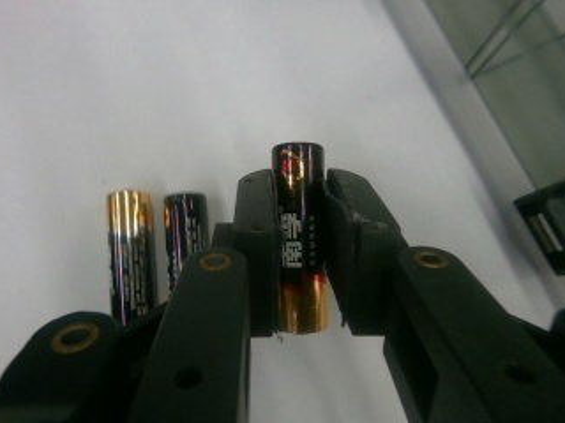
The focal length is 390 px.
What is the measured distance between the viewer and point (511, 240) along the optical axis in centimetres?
12.8

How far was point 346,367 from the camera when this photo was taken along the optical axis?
0.410ft

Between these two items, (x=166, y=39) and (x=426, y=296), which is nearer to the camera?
(x=426, y=296)

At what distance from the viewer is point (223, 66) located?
0.14m

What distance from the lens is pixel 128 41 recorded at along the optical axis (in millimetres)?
143

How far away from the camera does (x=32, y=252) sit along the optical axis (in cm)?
13.4

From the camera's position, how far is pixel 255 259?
7.5 centimetres

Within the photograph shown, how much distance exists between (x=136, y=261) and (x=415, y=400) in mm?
90

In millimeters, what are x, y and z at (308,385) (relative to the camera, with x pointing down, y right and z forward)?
(57, 8, 125)

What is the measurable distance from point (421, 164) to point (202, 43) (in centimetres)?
9.1

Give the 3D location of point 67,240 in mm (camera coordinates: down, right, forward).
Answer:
(10, -76, 134)

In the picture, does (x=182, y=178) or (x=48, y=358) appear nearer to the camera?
(x=48, y=358)

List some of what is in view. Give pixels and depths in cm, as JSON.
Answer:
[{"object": "black-and-gold battery", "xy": [299, 256], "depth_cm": 9.5}]

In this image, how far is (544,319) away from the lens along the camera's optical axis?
0.12m

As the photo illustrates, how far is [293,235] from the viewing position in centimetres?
9.6

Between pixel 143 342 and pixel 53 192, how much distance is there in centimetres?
9.7

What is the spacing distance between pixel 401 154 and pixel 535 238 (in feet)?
0.16
